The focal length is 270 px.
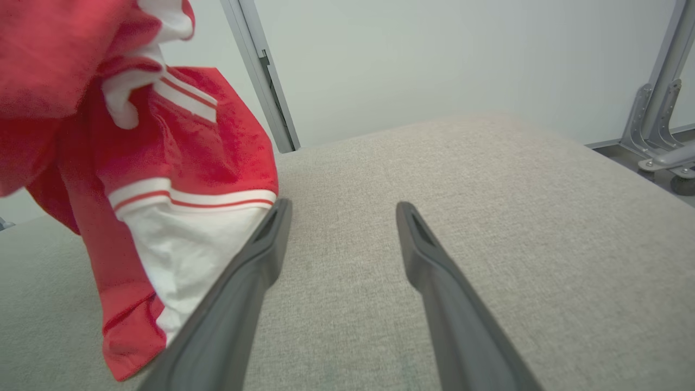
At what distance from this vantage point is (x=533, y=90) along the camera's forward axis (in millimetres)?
687

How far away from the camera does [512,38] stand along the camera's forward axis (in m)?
0.62

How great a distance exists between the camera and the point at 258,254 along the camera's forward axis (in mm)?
80

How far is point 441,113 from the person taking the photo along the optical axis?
714 millimetres

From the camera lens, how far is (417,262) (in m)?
0.08

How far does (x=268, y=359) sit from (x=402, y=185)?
0.20 meters

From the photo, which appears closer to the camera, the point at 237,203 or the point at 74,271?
the point at 237,203

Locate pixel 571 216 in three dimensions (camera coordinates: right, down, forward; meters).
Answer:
(0.189, 0.021, 0.217)

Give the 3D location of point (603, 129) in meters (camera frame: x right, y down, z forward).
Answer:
(0.757, -0.182, 0.753)

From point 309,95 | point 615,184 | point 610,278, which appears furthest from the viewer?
point 309,95

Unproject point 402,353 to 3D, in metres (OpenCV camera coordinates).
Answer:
(0.033, 0.097, 0.158)

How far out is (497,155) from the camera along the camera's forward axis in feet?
1.01

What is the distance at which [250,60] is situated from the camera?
24.50 inches

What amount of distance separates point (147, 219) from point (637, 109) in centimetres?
107.3

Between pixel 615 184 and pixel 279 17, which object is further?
pixel 279 17

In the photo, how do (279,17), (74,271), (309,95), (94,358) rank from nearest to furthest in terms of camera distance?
(94,358), (74,271), (279,17), (309,95)

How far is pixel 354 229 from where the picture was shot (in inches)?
9.67

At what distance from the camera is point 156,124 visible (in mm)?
157

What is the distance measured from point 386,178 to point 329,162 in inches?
3.99

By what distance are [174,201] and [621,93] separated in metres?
1.05

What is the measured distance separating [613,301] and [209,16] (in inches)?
30.04

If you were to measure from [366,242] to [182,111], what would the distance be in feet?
0.55

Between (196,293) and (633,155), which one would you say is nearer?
(196,293)
